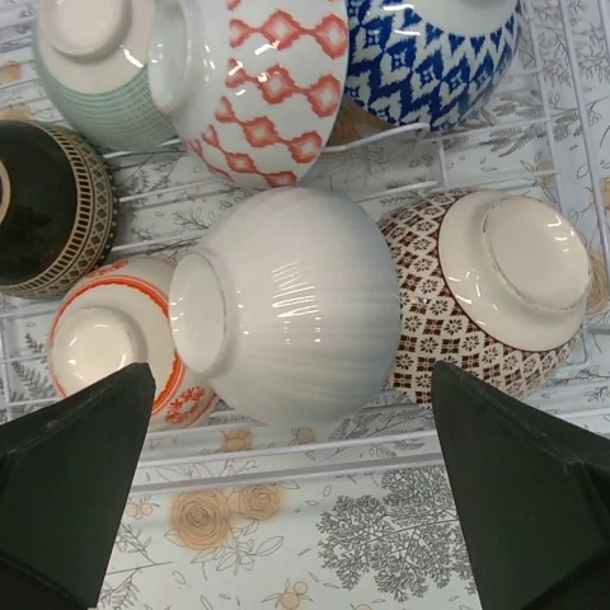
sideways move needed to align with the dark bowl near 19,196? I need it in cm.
Close to 14.5 cm to the left.

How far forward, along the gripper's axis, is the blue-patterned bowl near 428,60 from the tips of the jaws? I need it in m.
0.146 m forward.

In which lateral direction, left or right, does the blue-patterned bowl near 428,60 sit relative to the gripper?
The answer is right.

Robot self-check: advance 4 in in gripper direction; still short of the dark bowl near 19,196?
yes

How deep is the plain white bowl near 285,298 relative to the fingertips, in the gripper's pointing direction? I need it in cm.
4.6 cm from the fingertips.

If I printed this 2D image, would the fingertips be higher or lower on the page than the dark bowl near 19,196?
In the 2D image, the fingertips appear lower than the dark bowl near 19,196.

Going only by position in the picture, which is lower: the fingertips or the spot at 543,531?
The spot at 543,531 is lower in the picture.

